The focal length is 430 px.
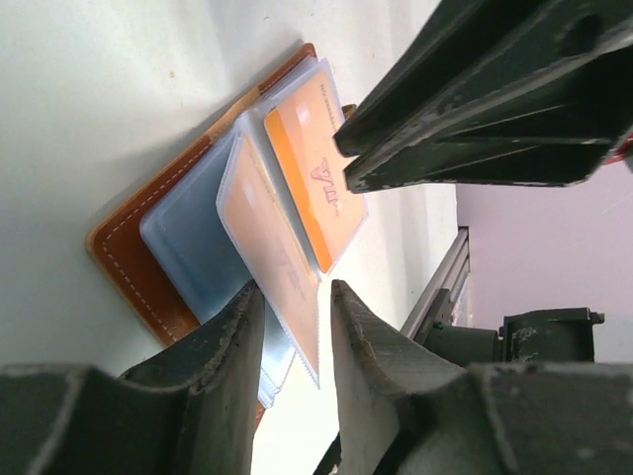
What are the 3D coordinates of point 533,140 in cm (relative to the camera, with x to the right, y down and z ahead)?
(6.6, -3.0, 13.2)

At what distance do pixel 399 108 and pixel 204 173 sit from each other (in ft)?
0.230

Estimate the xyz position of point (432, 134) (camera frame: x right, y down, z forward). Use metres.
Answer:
(0.035, -0.031, 0.130)

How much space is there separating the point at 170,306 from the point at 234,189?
43mm

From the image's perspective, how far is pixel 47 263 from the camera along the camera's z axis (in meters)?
0.102

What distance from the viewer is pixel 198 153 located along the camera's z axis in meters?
0.145

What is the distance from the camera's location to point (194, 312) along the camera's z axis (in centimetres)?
13.9

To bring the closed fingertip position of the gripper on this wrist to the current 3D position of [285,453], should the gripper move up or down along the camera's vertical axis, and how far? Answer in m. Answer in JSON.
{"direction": "down", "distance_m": 0.085}

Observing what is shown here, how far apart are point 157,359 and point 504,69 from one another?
0.108 meters

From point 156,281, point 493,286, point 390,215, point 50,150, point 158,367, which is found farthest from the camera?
point 493,286

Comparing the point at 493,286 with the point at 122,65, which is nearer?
the point at 122,65

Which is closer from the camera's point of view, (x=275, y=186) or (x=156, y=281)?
(x=156, y=281)

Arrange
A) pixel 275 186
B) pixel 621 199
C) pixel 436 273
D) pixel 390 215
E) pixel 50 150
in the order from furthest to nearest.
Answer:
pixel 621 199 → pixel 436 273 → pixel 390 215 → pixel 275 186 → pixel 50 150

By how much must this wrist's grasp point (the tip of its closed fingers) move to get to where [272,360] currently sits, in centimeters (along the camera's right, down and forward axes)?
(-1.1, 3.2, 2.4)

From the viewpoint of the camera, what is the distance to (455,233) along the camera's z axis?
61.1 centimetres

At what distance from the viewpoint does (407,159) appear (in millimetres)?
142

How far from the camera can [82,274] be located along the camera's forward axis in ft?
0.363

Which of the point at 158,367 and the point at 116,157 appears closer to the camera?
the point at 158,367

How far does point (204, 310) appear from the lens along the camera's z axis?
0.140 m

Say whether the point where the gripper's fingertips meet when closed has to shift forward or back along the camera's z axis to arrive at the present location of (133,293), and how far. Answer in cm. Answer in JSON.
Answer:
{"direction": "back", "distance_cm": 2.7}

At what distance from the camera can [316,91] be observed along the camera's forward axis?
197mm

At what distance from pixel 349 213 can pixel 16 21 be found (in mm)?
168

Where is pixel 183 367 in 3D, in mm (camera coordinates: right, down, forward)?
(-24, 23, 75)

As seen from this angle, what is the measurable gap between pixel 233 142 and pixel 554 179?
11.2 centimetres

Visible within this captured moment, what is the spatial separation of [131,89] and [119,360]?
0.080 m

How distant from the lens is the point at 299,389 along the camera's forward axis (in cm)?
21.3

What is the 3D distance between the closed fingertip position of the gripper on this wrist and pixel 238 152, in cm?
5.2
